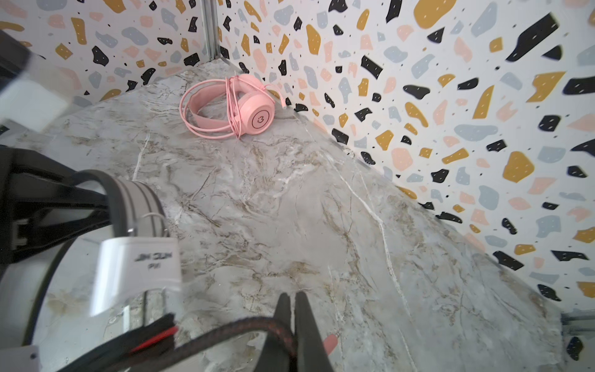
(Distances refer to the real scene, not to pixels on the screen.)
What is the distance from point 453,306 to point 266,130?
0.563 metres

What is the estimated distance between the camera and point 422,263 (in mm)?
457

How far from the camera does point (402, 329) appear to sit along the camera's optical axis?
1.245ft

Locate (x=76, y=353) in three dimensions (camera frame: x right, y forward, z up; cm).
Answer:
(-29.5, 28.4, -21.5)

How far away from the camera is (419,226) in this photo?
51.0 centimetres

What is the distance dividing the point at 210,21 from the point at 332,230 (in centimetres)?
70.7

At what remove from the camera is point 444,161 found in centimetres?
47.9

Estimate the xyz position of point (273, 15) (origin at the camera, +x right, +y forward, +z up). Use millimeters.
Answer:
(-50, 543, 410)

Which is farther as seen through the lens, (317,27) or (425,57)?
(317,27)

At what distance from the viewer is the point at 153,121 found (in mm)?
518

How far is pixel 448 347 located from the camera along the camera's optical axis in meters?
0.379

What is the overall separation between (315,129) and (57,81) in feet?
2.102

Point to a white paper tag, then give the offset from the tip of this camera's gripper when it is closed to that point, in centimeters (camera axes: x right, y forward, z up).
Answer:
(142, 267), offset (-8.3, 2.2, 0.7)

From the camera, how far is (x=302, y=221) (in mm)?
454

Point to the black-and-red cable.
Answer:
[225,329]

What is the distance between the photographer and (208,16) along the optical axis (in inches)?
25.73

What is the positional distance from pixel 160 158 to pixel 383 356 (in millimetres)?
563

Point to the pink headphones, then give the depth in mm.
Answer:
(238, 109), 485 mm

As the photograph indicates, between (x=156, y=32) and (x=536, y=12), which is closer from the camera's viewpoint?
(x=536, y=12)
